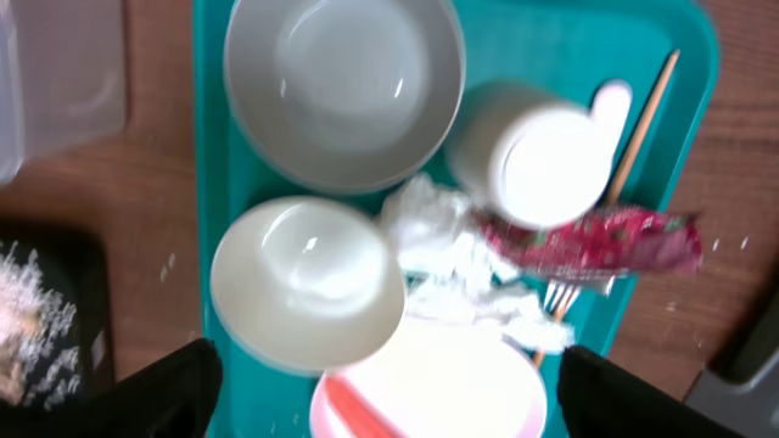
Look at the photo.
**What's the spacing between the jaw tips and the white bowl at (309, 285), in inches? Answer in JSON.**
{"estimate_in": 7.9}

